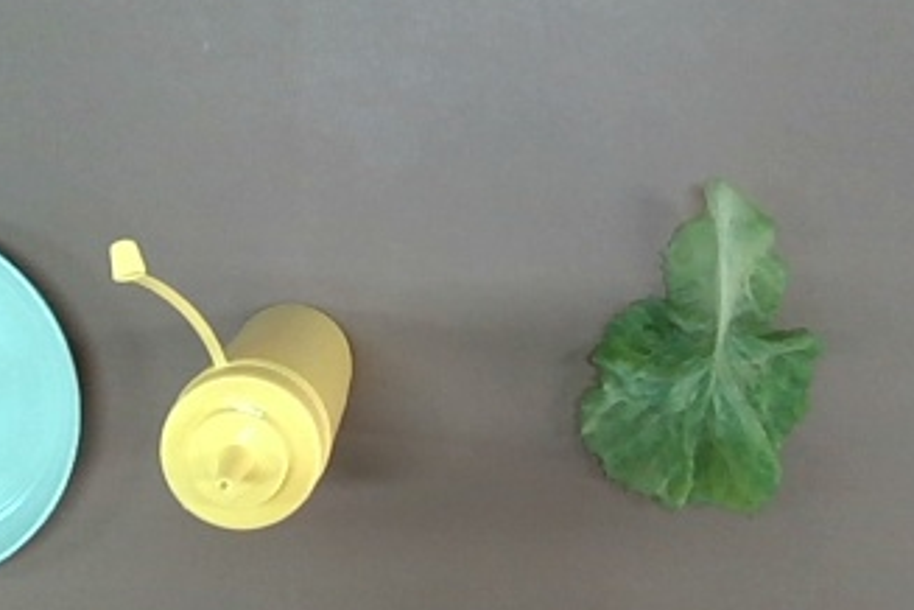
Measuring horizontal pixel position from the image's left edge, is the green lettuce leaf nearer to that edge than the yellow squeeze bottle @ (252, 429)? No.
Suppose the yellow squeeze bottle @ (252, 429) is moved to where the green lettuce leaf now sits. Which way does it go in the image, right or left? Right.
